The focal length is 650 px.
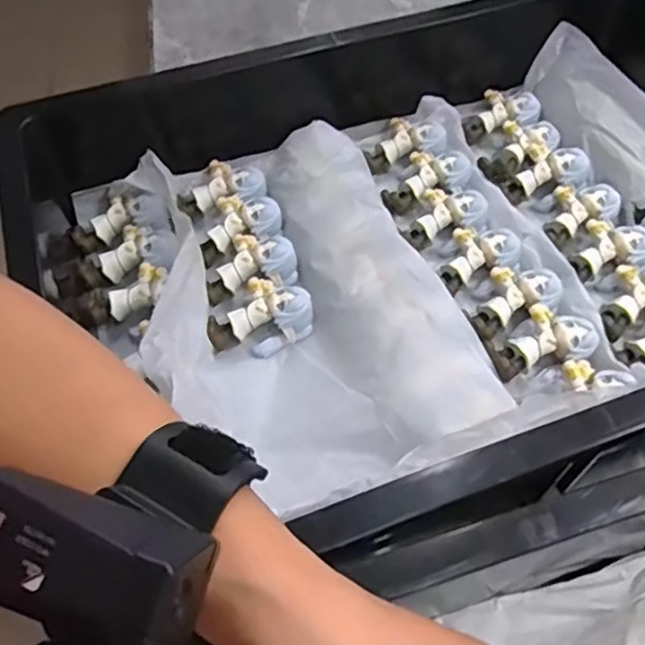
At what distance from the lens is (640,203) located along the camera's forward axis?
1.366 feet

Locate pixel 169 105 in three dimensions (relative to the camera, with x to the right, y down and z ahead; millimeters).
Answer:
(-103, -145, 439)

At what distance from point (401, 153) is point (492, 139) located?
0.07 meters

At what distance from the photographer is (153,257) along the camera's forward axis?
1.370ft

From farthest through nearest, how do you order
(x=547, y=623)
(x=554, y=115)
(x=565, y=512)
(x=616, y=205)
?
(x=554, y=115) > (x=616, y=205) > (x=547, y=623) > (x=565, y=512)

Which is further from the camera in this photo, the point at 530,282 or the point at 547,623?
the point at 530,282

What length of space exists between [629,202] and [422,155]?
0.459 ft

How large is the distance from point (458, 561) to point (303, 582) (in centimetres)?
7.2

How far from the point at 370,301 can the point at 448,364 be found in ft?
0.20

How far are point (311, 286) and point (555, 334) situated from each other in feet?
0.48

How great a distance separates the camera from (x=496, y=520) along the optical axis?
24.5 cm

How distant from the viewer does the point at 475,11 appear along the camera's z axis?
17.88 inches

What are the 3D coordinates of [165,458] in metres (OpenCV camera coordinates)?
(-0.050, 0.044, 0.210)

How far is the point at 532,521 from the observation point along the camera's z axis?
0.801 ft

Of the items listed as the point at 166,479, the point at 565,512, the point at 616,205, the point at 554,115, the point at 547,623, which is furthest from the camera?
the point at 554,115

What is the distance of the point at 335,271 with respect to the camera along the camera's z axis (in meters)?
0.40

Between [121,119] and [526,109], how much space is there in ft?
0.95

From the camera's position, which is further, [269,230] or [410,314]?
[269,230]

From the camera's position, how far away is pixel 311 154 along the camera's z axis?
0.45 meters

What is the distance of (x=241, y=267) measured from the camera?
1.340 ft

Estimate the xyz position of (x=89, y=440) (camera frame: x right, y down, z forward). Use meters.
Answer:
(-0.090, 0.045, 0.253)

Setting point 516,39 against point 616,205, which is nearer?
point 616,205

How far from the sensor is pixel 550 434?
0.26 meters
